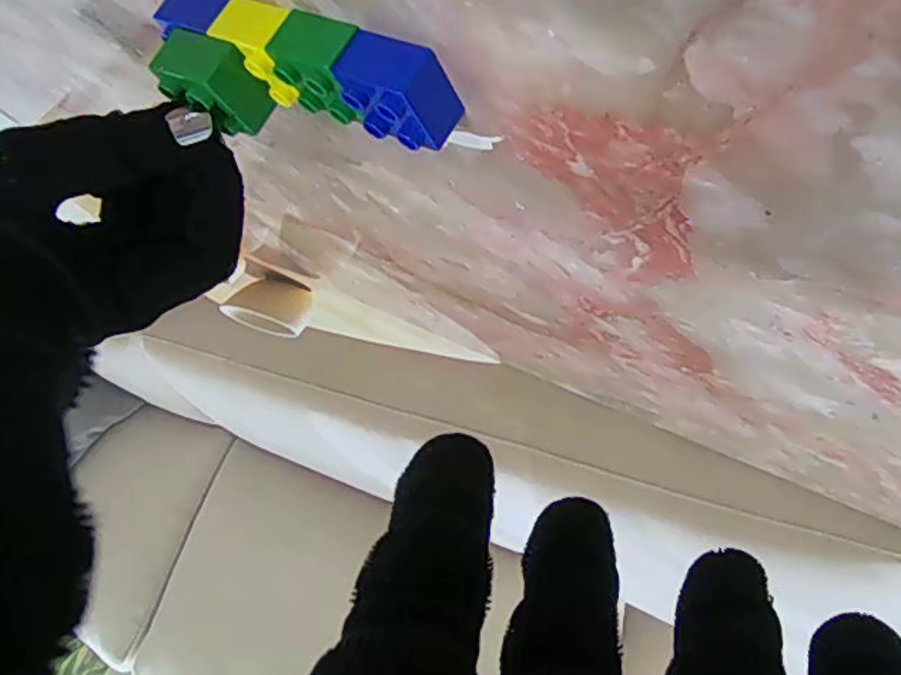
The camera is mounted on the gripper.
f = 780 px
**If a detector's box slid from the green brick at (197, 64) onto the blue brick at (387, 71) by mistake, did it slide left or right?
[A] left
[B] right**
B

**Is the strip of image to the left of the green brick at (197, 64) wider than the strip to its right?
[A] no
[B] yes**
A

